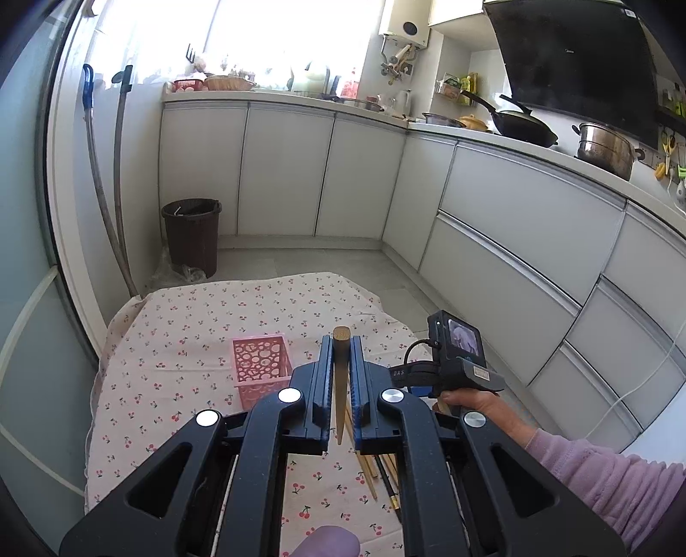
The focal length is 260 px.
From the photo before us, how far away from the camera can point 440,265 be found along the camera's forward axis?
1.076m

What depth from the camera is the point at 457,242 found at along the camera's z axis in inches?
38.42

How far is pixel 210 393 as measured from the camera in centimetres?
33.1

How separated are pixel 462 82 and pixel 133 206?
190.7 cm

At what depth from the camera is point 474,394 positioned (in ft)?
0.785

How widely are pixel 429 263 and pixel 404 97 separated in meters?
1.203

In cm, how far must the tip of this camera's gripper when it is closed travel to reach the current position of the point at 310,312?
41.5

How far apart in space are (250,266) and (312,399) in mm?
1160

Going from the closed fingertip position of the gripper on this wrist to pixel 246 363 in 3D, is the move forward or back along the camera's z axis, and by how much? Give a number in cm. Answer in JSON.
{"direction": "forward", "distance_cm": 20.4}

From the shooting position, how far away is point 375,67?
1.382 meters

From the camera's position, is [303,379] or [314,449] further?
[303,379]

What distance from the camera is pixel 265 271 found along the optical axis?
1151mm

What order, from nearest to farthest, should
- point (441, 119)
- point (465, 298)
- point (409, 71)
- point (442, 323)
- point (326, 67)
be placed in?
1. point (442, 323)
2. point (465, 298)
3. point (441, 119)
4. point (326, 67)
5. point (409, 71)

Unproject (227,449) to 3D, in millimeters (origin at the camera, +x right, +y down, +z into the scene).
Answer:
(-34, 50, 61)

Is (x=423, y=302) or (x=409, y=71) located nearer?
(x=423, y=302)

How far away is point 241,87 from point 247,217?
0.651 m

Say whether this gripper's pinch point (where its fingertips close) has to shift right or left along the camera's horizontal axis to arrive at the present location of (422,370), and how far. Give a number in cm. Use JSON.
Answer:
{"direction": "right", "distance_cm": 9.1}

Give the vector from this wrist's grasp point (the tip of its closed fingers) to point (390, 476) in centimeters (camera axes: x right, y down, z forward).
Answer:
(6.2, 22.3, 14.1)

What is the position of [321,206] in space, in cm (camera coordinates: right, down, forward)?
(-11.0, -36.5, 128.7)

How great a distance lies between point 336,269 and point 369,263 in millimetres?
213

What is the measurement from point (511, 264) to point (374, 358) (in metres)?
0.597

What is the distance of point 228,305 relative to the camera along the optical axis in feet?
1.654

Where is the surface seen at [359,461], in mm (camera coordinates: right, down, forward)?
(21, 241, 289)

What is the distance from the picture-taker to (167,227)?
84.7cm

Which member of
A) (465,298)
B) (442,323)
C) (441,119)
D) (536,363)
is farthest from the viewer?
(441,119)

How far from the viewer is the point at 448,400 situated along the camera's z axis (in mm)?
250
